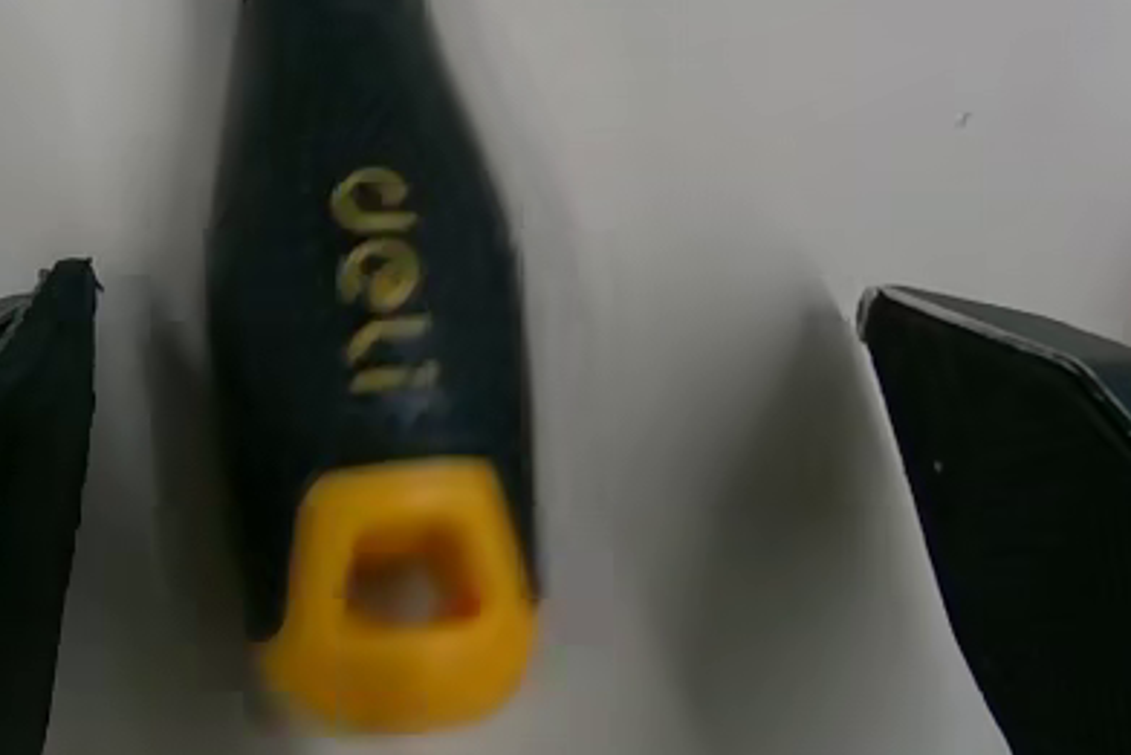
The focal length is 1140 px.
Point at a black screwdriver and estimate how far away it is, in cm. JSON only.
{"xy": [365, 316], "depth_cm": 8.3}
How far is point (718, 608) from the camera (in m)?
0.097
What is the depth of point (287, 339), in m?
0.083
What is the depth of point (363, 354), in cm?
8.2
